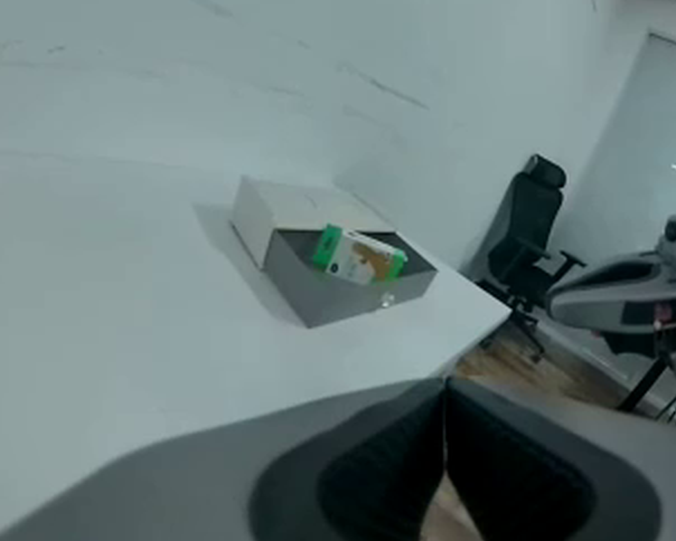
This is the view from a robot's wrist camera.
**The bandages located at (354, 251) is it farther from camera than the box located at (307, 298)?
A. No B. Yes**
B

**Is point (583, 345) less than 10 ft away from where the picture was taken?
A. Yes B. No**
A

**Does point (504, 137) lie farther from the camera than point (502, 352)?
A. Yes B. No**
B

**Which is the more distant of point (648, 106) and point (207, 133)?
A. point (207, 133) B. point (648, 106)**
B

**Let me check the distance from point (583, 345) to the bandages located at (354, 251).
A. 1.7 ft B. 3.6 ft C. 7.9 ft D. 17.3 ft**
C

